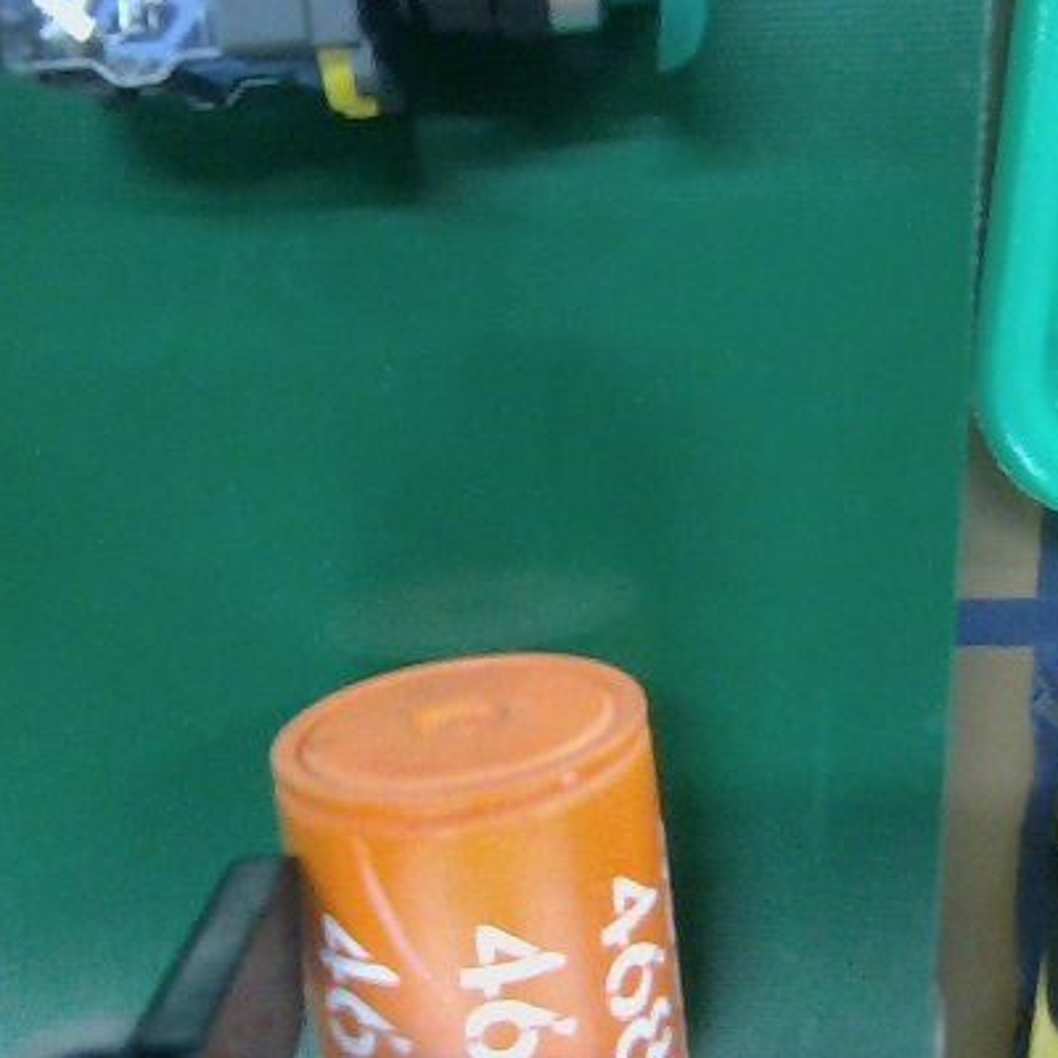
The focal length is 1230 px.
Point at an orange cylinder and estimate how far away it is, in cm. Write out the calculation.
Position in the image: (472, 823)
Opposite edges: (307, 890), (665, 853)
Span in pixels = sqrt((665 - 307)**2 + (890 - 853)**2) = 360 px
True span ~ 4.2 cm
Depth = focal length * true span / span in pixels = 1230 * 4.2 / 360 = 14.3 cm
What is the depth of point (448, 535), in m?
0.165
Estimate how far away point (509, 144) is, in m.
0.157
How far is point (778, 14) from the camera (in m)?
0.155
